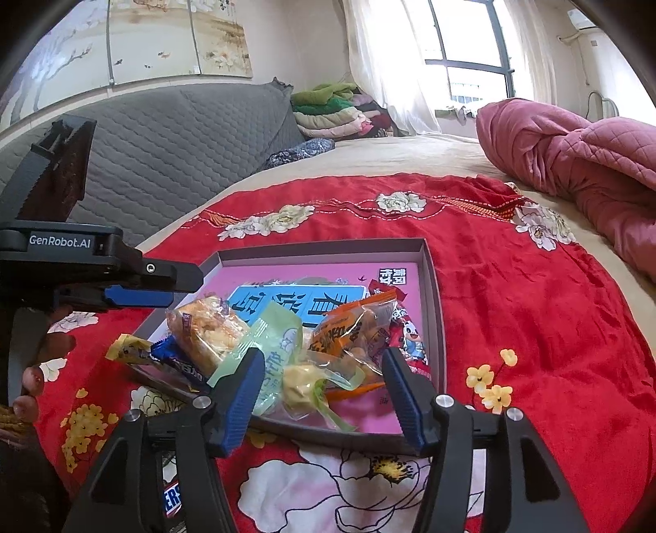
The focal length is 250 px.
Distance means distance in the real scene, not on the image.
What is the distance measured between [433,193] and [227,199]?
571 mm

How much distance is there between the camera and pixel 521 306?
18.7 cm

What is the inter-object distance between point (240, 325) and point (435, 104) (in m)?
2.882

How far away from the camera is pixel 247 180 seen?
0.925 m

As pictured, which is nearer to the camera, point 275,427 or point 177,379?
point 275,427

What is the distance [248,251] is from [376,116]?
2.204 m

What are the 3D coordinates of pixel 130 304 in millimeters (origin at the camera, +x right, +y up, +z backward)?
(-151, -13, -152)

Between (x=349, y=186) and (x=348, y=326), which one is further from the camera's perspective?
(x=349, y=186)

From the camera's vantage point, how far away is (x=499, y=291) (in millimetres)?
207

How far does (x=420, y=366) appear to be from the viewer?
0.149 m

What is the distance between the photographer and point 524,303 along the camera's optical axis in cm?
18.9

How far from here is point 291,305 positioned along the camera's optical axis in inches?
10.46

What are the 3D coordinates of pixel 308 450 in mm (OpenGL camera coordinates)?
(-10, -105, -137)

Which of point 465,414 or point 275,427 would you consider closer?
point 465,414

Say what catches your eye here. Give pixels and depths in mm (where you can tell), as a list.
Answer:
- red flowered blanket [513, 287]: 212 mm
- cartoon duck [412, 340]: 164 mm
- blue bar wrapper [176, 363]: 172 mm
- pale green sachet [279, 357]: 166 mm
- orange packet [353, 324]: 164 mm
- yellow-filled clear pack [304, 386]

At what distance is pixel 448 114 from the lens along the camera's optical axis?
6.370ft

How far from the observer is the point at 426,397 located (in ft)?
0.251

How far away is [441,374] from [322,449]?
88mm
